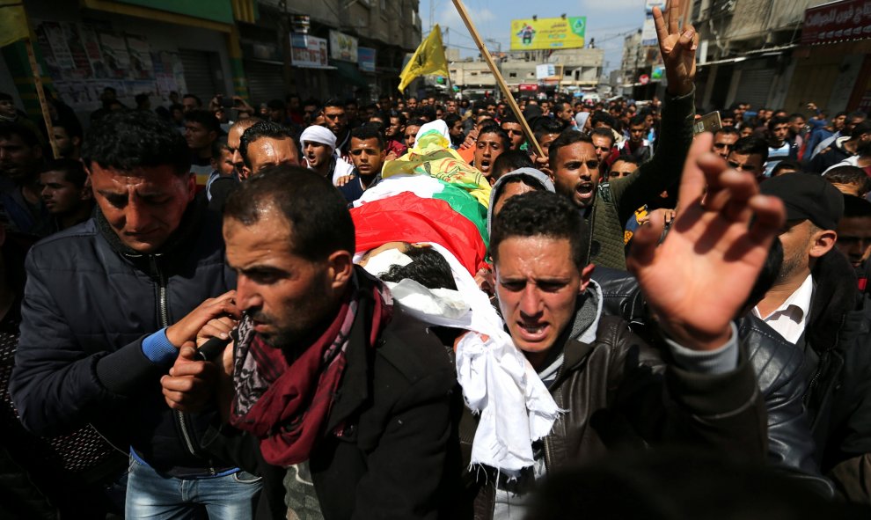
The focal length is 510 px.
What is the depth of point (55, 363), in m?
1.015
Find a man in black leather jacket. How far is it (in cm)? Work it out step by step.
Pixel: (767, 369)
Opposite edges: (596, 267), (832, 491)
Size in pixels = sqrt((832 - 596)^2 + (491 - 267)^2) = 325 px
Physical size ≈ 62.9 cm
Distance from the camera = focal length * physical size / size in pixels = 510 * 62.9 / 325 = 98.7 cm
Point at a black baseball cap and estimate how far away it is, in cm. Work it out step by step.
Pixel: (807, 198)
Opposite edges: (765, 180), (843, 214)
Size in pixels = sqrt((843 - 765)^2 + (214 - 180)^2) = 85 px
Physical size ≈ 22.1 cm
Distance from the camera = focal length * physical size / size in pixels = 510 * 22.1 / 85 = 132.6 cm
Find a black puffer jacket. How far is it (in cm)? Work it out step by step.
Pixel: (110, 336)
Opposite edges: (99, 431), (128, 249)
Size in pixels = sqrt((128 - 99)^2 + (431 - 249)^2) = 184 px
Physical size ≈ 37.5 cm
Distance from the camera = focal length * physical size / size in pixels = 510 * 37.5 / 184 = 103.9 cm
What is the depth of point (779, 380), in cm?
97.4
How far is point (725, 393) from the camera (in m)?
0.693
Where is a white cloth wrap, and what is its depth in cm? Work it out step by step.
Pixel: (486, 370)
Opposite edges: (433, 244), (533, 460)
Size in pixels = sqrt((533 - 433)^2 + (460 - 244)^2) = 238 px
Physical size ≈ 45.5 cm
Distance from the camera = focal length * physical size / size in pixels = 510 * 45.5 / 238 = 97.5 cm
